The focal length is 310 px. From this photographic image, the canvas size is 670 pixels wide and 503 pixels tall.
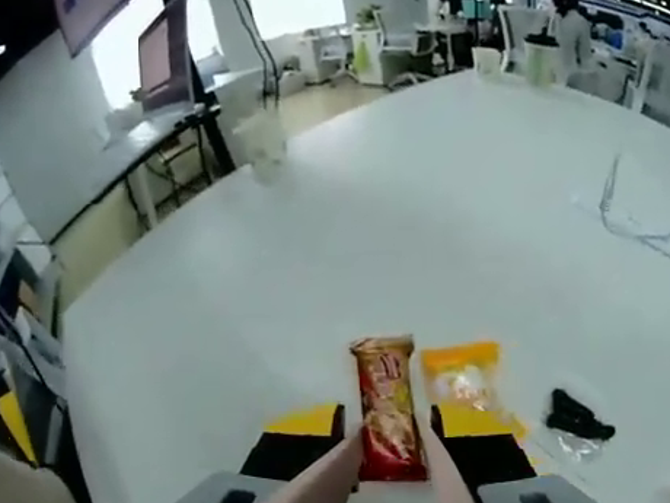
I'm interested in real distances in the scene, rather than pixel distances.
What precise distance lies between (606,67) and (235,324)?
255.3 centimetres

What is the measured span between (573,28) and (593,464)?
2.050 meters

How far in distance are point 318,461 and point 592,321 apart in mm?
224

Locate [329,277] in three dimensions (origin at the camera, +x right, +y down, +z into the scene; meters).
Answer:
(-0.005, 0.023, 0.269)

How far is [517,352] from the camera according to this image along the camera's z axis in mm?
176

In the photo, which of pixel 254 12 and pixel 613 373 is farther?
pixel 254 12

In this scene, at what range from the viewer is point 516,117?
448mm

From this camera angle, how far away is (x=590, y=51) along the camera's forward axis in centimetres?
113.2

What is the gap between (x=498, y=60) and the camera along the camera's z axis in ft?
1.959

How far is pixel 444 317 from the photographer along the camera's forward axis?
0.699 ft

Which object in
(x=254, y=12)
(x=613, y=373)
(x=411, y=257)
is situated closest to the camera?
(x=613, y=373)

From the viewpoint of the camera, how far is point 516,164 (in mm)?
336

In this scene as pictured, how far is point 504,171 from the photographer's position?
0.330 metres

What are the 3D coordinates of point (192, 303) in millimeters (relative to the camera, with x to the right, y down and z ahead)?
(-146, 51, 287)

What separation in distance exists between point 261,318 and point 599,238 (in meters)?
0.329

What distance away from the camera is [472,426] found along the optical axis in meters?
0.078

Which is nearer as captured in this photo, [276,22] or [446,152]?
[446,152]

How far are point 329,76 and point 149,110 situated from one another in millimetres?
3964

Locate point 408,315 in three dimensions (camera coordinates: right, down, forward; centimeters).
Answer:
(5.4, 4.8, 22.2)

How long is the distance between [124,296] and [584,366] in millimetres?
480

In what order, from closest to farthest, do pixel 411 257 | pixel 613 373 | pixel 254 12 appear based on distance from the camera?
pixel 613 373 < pixel 411 257 < pixel 254 12

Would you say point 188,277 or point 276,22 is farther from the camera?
point 276,22

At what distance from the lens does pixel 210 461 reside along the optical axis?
171 millimetres
